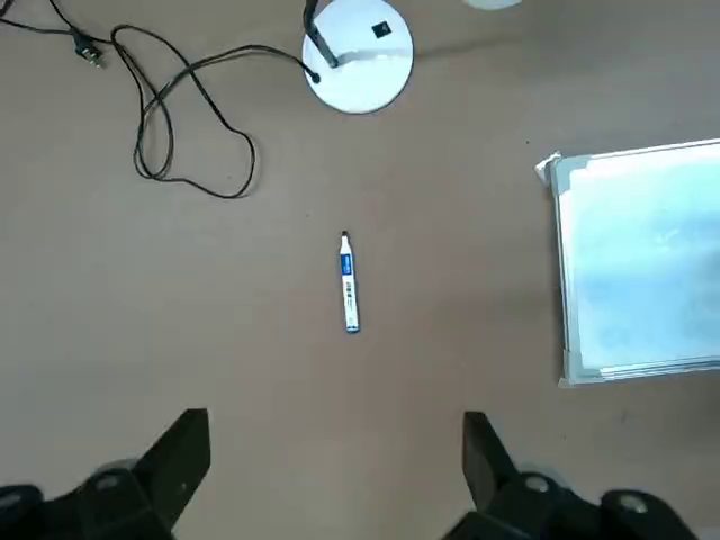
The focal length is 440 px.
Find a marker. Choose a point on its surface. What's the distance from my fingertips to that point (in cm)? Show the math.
Where the fingertips would meet: pixel (338, 417), depth: about 15.6 cm
Marker: pixel (345, 252), depth: about 57.7 cm
Forward = object depth - fingertip depth = 57.7 - 15.6 = 42.1 cm
Right of the fingertips: about -1.3 cm
Down from the fingertips: about -8.2 cm
Straight-line distance = sqrt(forward^2 + right^2 + down^2) = sqrt(42.1^2 + (-1.3)^2 + (-8.2)^2) = 42.9 cm
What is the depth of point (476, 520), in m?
0.078
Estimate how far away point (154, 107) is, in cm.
57.7
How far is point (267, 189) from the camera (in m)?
0.581
